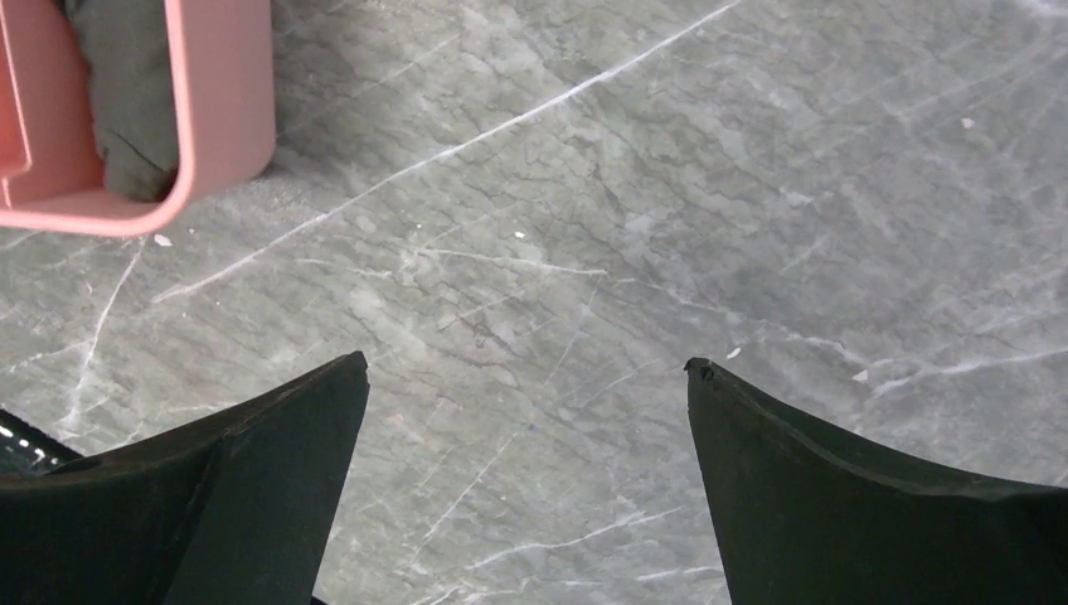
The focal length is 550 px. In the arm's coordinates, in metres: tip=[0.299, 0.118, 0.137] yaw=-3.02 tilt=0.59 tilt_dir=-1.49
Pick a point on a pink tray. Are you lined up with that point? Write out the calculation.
Pink tray: pixel (53, 195)
Going straight down, the gripper lands at: (527, 267)
Offset right in the picture ≈ -0.173 m
Offset up in the picture ≈ 0.041 m
Picture right, in the arm's axes = (cos(yaw), sin(yaw)) = (cos(-3.02), sin(-3.02)) = (-0.993, -0.121)
Picture up, in the arm's axes = (-sin(yaw), cos(yaw)) = (0.121, -0.993)
Move = offset right × picture right + offset up × picture up = -0.173 × (-0.993, -0.121) + 0.041 × (0.121, -0.993) = (0.177, -0.020) m
Target = tip + move = (0.299, 0.118) + (0.177, -0.020) = (0.476, 0.098) m
Length of the move = √(0.177² + (-0.020)²) = 0.178 m
Lined up (within 0.02 m)? 0.178 ≥ 0.02, so no
